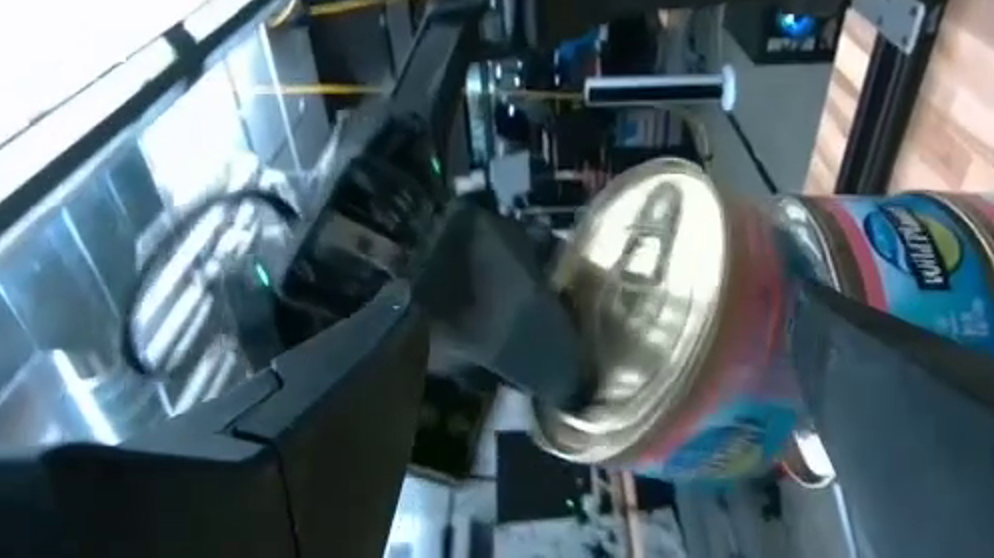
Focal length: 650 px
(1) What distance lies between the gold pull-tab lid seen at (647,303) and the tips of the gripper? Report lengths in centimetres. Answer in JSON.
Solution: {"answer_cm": 6.6}
